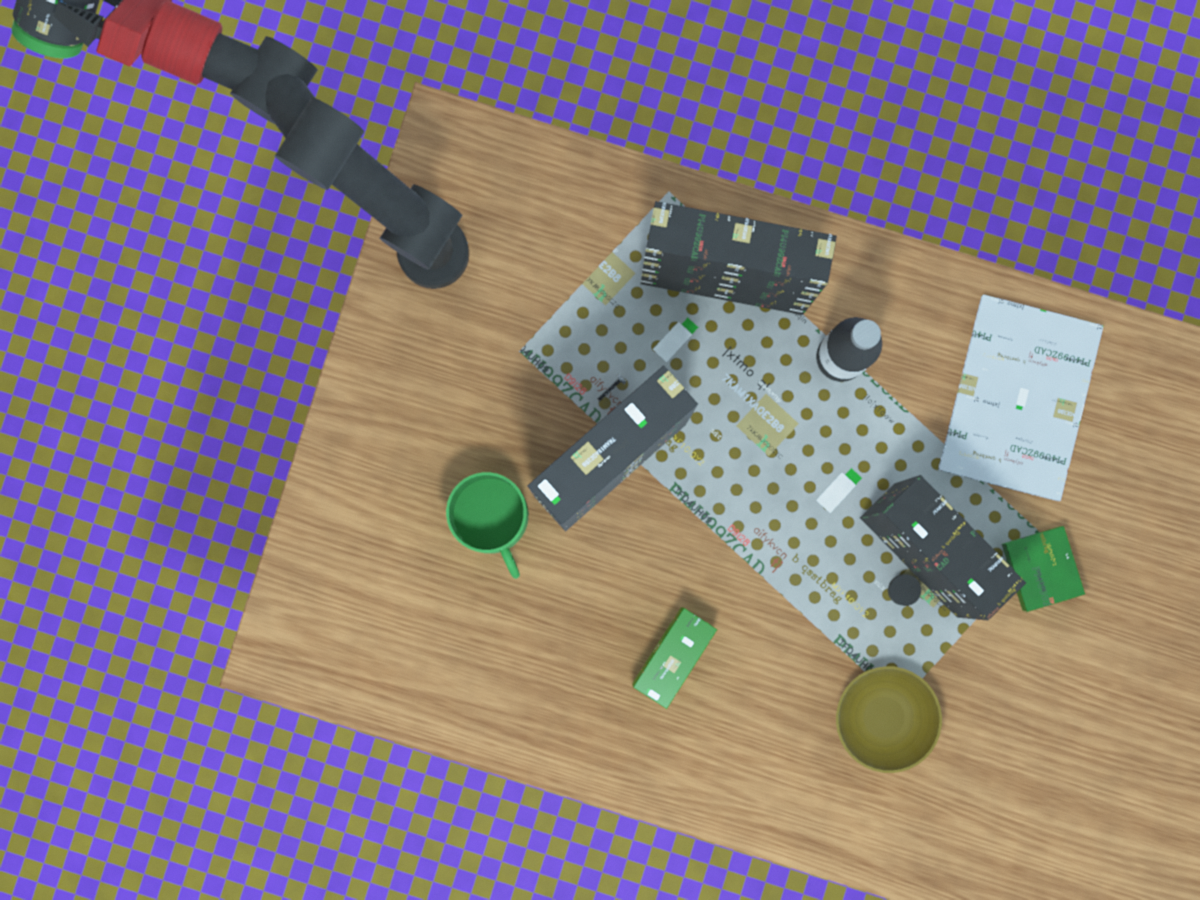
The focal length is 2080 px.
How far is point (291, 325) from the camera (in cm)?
333.0
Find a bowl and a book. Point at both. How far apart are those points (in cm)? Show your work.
Bowl: pixel (888, 719), depth ≈ 244.7 cm
Book: pixel (1020, 398), depth ≈ 246.6 cm
Offset in the image plane ≈ 41.0 cm
Depth offset = 246.6 − 244.7 = 1.9 cm
Total distance = √(offset in the image plane² + depth offset²) = √(41.0² + 1.9²) = 41.0 cm
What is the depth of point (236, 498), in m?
3.312
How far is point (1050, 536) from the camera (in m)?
2.439
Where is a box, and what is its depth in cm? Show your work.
Pixel: (1044, 568)
Opposite edges: (1032, 534), (1054, 603)
Apparent size = √((1054 − 1032)² + (603 − 534)²) = 72 px
True size ≈ 8.5 cm
Depth = focal length × true size / apparent size = 2080 × 8.5 / 72 = 245.6 cm
